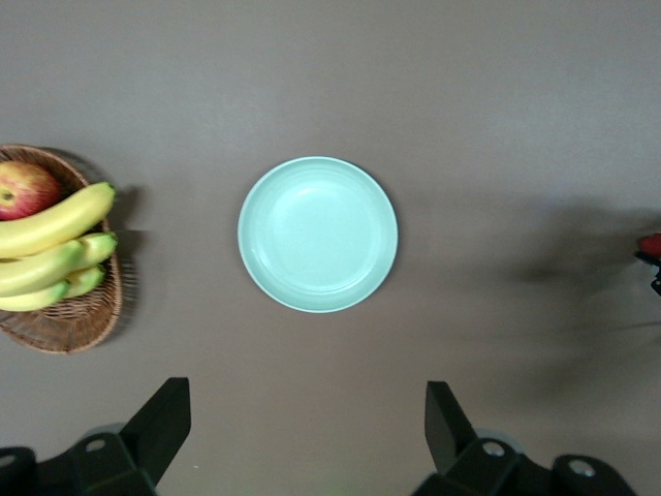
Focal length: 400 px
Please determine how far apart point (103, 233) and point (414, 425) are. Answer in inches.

roughly 19.6 in

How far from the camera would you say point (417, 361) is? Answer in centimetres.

roughly 56.1 cm

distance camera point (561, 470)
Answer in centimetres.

roughly 9.5 cm

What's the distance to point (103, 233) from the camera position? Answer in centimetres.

roughly 48.8 cm

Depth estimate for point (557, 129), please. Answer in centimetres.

roughly 48.1 cm

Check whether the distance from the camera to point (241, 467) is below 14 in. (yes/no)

no

